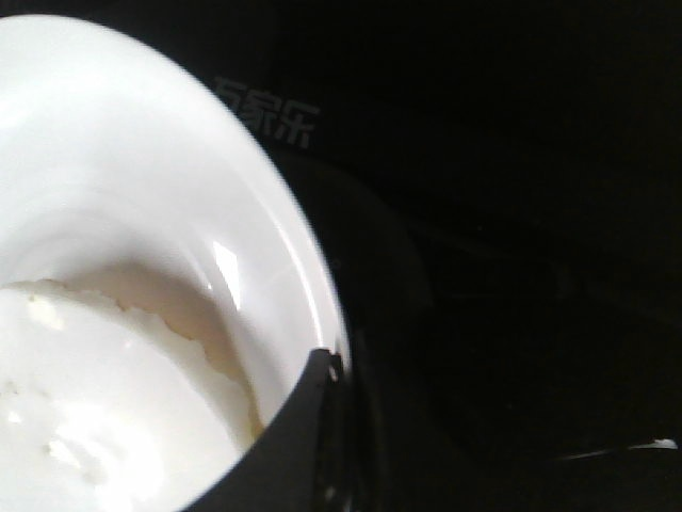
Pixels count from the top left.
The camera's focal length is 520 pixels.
Which has more distance from the camera: pixel (572,26) or pixel (299,425)?
Pixel (572,26).
Which is nearer in depth, pixel (632,456) or pixel (145,28)?
Pixel (632,456).
Estimate how far from the lens pixel (533,491) is.
Approximately 15.3 cm.
the depth at pixel (486,241)?
Approximately 16.7 cm.
i need the depth for pixel (104,405)
Approximately 14.6 cm.
How far is pixel (533,491) away from pixel (632,456)?
Approximately 3.0 cm.
